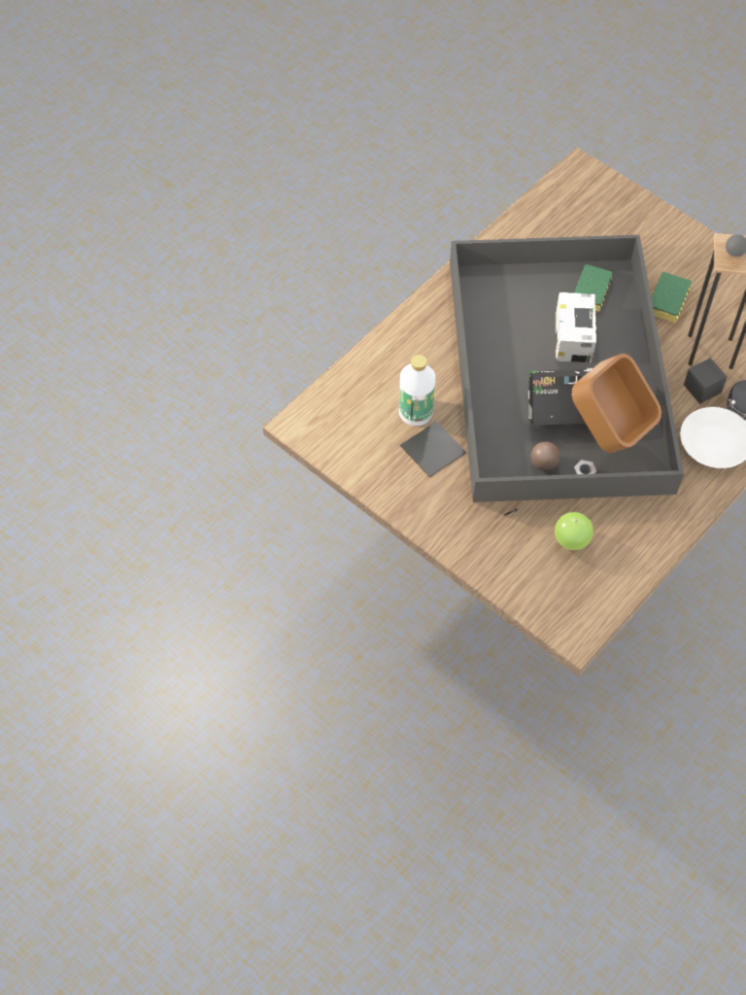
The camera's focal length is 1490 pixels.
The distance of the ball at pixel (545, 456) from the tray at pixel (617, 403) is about 17cm.
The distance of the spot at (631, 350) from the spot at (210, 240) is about 145cm.
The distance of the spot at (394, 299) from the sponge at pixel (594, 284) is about 93cm.
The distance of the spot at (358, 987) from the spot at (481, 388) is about 125cm.
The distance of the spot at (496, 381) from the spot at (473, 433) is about 20cm.
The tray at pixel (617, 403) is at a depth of 290cm.
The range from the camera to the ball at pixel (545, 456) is 289cm.
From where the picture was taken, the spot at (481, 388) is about 304cm away.
